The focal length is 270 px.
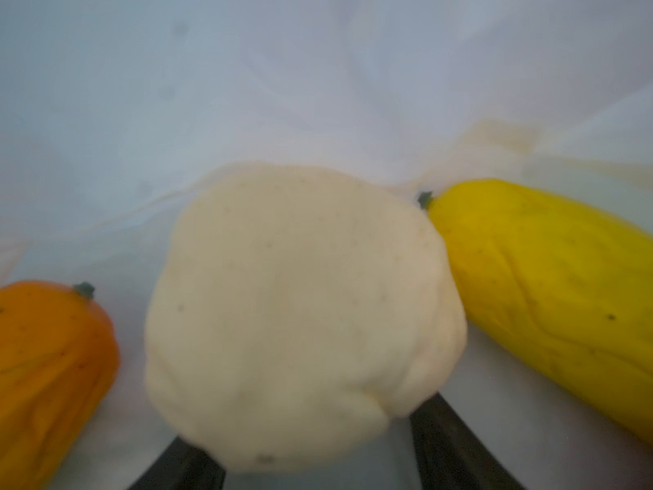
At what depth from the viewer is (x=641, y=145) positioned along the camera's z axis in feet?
0.469

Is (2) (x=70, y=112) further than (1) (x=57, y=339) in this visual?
Yes

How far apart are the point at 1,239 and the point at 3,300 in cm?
8.6

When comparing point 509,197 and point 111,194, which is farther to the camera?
point 111,194

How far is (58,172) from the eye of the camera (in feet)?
0.497

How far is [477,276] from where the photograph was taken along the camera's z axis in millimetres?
85

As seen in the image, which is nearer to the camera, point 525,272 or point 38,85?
point 525,272

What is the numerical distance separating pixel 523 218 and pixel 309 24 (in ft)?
0.639

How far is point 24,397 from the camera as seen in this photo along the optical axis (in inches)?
2.61

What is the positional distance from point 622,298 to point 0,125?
0.310 m

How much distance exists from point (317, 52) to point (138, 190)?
14.2 cm

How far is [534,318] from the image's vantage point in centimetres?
7.7

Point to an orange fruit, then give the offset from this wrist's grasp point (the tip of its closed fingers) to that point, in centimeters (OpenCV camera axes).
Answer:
(2, 373), offset (-7.8, -1.8, -2.8)

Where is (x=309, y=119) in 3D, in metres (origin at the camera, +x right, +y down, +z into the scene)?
(-0.010, -0.071, 0.163)

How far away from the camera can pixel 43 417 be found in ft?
0.227

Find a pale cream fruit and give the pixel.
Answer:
(303, 305)

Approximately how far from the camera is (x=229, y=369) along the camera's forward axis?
5.6cm

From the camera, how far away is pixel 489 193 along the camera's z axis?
0.092 m

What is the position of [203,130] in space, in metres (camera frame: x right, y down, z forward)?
(-0.075, -0.066, 0.163)
